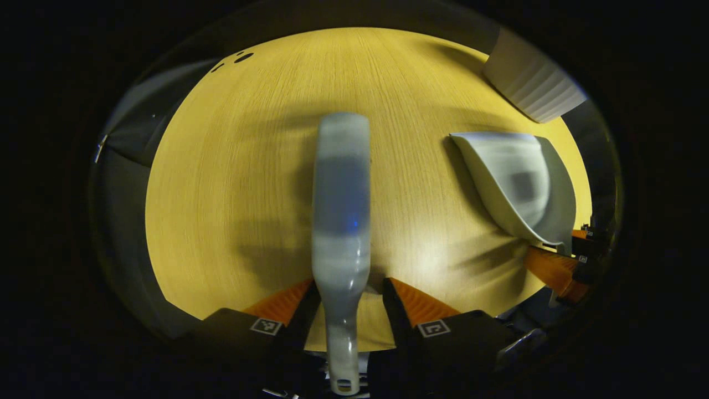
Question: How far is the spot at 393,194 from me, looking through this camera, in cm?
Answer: 14.9 centimeters

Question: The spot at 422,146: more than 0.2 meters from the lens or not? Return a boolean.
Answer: false

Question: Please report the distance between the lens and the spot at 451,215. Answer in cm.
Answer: 14.6 centimeters

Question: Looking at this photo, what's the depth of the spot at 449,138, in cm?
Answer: 15.4 centimeters

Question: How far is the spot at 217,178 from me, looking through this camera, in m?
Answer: 0.152 meters

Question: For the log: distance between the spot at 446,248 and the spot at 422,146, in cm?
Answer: 11.1 centimeters

